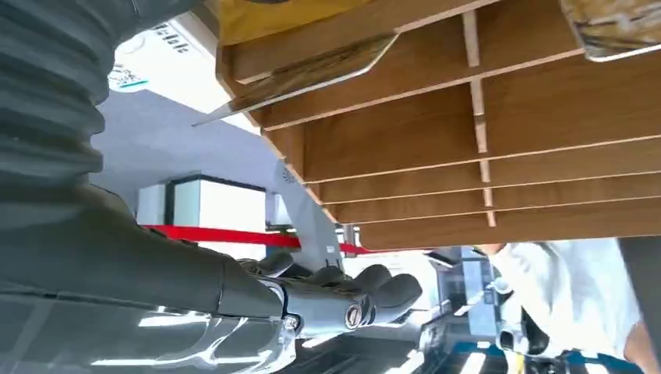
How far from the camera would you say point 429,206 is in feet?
0.709

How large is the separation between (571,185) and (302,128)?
0.156 meters

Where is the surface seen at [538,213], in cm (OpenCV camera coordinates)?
(12.7, 1.5, 20.5)

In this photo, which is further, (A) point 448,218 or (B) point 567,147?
(A) point 448,218

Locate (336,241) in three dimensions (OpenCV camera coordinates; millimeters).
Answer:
(25, 238, 1525)

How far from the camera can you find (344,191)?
0.217m

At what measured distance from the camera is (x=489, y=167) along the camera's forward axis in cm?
18.1

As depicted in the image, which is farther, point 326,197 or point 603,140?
point 326,197

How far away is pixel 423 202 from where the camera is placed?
0.717 ft

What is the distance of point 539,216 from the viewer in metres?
0.205

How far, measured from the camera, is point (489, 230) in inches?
8.52

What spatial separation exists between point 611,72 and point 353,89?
113 millimetres

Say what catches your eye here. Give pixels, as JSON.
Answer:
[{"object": "thin card", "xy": [312, 74]}]

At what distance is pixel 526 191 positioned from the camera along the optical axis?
7.56 inches

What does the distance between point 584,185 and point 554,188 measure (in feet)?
0.046

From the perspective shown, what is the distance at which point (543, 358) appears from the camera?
1.745 meters

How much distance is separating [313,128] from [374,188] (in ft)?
0.175
